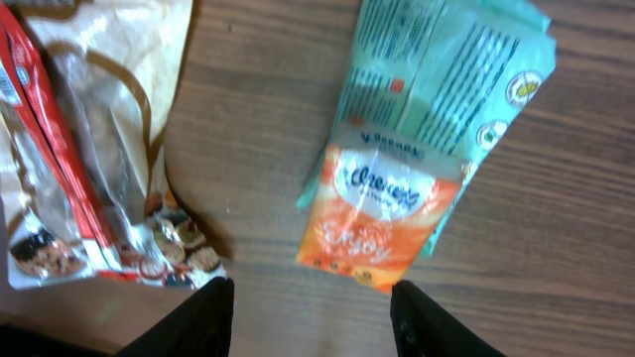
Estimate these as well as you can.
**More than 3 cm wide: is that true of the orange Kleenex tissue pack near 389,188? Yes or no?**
Yes.

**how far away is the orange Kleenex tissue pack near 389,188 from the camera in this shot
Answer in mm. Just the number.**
122

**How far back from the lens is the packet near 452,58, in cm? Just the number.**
11.8

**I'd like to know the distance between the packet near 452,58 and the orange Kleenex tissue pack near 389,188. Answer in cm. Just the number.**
5.3

